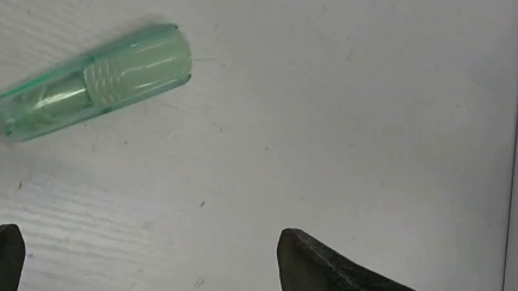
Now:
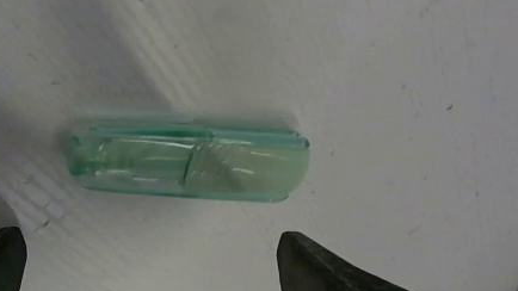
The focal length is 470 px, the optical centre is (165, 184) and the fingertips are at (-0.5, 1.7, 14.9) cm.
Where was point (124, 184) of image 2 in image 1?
[49, 125]
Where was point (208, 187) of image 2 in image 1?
[116, 98]
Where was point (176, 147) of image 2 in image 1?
[70, 79]
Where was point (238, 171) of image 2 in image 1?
[133, 75]
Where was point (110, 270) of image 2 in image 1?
[84, 218]
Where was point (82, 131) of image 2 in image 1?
out of view
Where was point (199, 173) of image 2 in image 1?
[101, 90]
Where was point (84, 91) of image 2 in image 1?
out of view
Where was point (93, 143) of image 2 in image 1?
[9, 106]
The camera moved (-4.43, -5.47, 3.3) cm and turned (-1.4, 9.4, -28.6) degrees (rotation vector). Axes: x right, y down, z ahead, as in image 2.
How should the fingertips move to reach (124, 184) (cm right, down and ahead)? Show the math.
Match in image 1: (49, 125)
Lens distortion: small
With the camera's turn undone = (49, 125) rotated by (1.4, -9.4, 28.6) degrees = (14, 40)
Shift in y = 40 - 184 = -144 px
Pixels from centre = 40 - 184 = -144 px
Depth = (focal length × move down - pixels from centre × move ahead) / shift = (470 × (-5.47) - (-144) × 3.3) / (-144) = (-2570.9 - (-475.2)) / (-144) = -2095.7 / (-144) = 14.6 cm
Right of the camera = (x - centre x) × depth / focal length = (124 - 165) × 14.6 / 470 = -1.3 cm
Down from the camera = (y - centre y) × depth / focal length = (184 - 184) × 14.6 / 470 = 0.0 cm
Offset = (right, down, depth) - fingertips = (-1.3, 0.0, 14.6) - (-0.5, 1.7, 14.9) = (-0.8, -1.7, -0.3) cm
Between the fingers? maybe
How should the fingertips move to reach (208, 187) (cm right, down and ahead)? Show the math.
Match in image 1: (116, 98)
Lens distortion: small
With the camera's turn undone = (116, 98) rotated by (1.4, -9.4, 28.6) degrees = (91, 52)
Shift in y = 52 - 187 = -135 px
Pixels from centre = 52 - 184 = -132 px
Depth = (focal length × move down - pixels from centre × move ahead) / shift = (470 × (-5.47) - (-132) × 3.3) / (-135) = (-2570.9 - (-435.6)) / (-135) = -2135.3 / (-135) = 15.8 cm
Right of the camera = (x - centre x) × depth / focal length = (208 - 165) × 15.8 / 470 = 1.4 cm
Down from the camera = (y - centre y) × depth / focal length = (187 - 184) × 15.8 / 470 = 0.1 cm
Offset = (right, down, depth) - fingertips = (1.4, 0.1, 15.8) - (-0.5, 1.7, 14.9) = (1.9, -1.6, 0.9) cm
Between the fingers? no
